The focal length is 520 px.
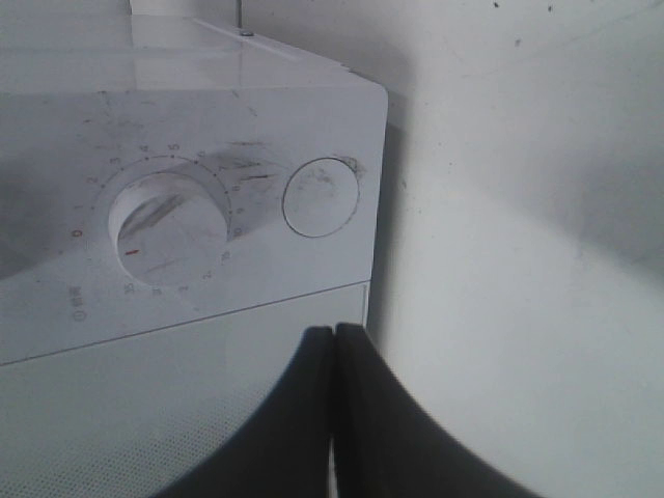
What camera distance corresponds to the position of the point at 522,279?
0.180m

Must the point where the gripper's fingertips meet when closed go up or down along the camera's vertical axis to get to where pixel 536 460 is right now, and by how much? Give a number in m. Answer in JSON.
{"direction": "down", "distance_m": 0.051}

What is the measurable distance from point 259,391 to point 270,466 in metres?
0.186

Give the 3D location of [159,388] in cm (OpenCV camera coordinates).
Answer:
(-7.2, 6.7, 21.7)

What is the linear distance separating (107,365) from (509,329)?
153 mm

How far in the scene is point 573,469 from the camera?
17.0 centimetres

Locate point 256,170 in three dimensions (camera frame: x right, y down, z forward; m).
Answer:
(-0.028, -0.022, 0.197)

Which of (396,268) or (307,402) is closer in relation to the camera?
(307,402)

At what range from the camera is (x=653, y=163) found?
13.5 centimetres

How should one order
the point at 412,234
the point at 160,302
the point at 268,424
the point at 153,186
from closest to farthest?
1. the point at 268,424
2. the point at 153,186
3. the point at 160,302
4. the point at 412,234

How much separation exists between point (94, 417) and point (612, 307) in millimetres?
192

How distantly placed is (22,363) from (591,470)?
0.194 metres

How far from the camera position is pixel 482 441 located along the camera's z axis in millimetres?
210

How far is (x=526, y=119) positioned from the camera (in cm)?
17.0

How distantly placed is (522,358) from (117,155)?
15.5cm

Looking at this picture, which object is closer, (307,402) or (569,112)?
(307,402)

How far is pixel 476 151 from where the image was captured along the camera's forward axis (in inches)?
7.59

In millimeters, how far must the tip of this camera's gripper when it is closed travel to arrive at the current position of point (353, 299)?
127

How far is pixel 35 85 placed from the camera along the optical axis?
0.161 metres

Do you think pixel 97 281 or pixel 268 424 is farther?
pixel 97 281

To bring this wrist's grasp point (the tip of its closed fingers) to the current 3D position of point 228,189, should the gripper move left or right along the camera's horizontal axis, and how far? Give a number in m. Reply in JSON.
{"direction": "left", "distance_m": 0.039}

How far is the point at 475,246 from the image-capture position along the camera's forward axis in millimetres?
199

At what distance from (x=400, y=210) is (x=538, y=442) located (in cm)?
11.0

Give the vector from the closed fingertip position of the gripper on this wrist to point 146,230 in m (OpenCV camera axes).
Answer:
(-0.060, -0.030, 0.049)

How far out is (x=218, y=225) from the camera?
7.10 inches

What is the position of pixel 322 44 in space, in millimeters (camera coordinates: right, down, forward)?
(-5, -104, 293)

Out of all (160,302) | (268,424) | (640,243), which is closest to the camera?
(268,424)
